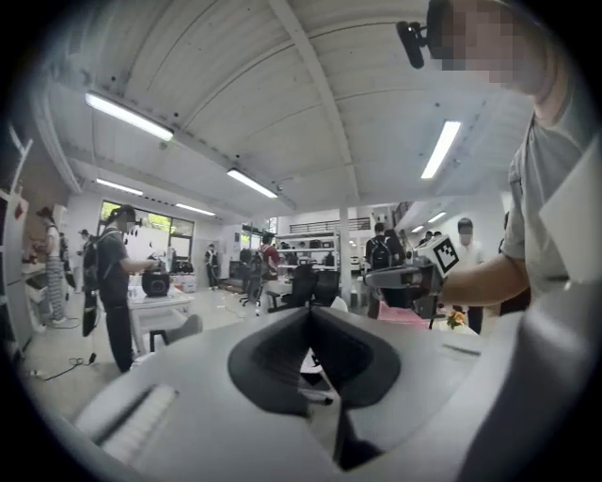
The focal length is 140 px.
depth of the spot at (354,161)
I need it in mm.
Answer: 2278 mm
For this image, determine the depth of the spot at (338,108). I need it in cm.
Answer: 129.4 cm
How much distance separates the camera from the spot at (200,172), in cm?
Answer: 242.1 cm
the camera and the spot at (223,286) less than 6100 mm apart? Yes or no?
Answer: Yes
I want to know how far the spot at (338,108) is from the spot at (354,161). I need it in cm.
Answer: 111.6 cm
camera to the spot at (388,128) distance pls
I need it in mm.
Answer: 1464 mm
